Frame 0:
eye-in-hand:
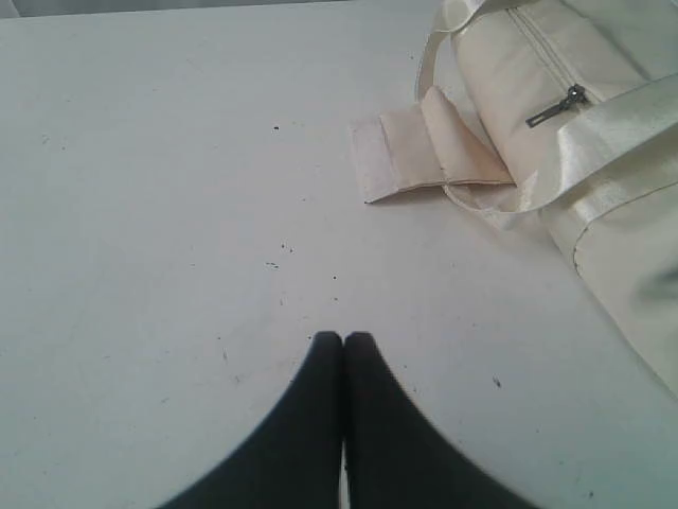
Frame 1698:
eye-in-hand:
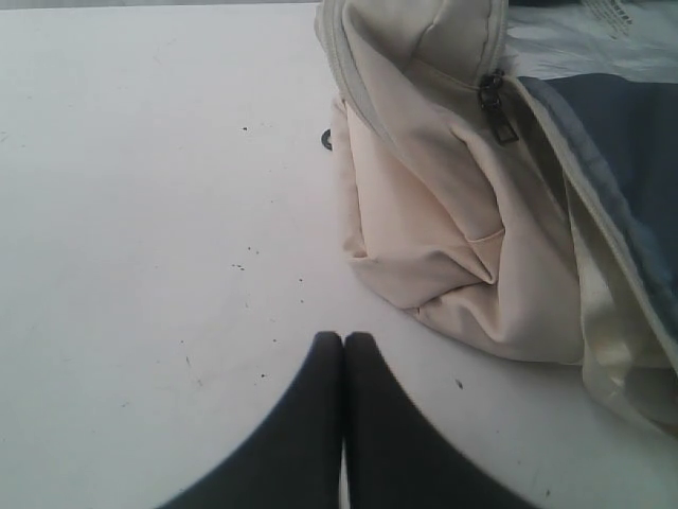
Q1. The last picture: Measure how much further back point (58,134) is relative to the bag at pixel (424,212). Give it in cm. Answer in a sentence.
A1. It's 15.3 cm deeper.

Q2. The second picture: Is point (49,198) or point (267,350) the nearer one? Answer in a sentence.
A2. Point (267,350) is closest.

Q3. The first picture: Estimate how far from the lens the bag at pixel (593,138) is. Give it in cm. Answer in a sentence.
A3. Its depth is about 26.3 cm.

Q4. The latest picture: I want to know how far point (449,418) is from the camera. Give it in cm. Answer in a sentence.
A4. That's 24.7 cm.

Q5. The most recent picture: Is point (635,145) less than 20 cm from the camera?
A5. no

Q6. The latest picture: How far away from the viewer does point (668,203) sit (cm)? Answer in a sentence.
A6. The depth is 23.1 cm.

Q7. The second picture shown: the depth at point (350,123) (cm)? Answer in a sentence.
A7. It's roughly 39.0 cm from the lens.

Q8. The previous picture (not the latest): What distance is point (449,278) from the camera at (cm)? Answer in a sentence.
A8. I'd say 30.8 cm.

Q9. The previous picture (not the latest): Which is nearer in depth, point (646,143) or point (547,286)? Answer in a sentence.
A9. Point (646,143) is in front.

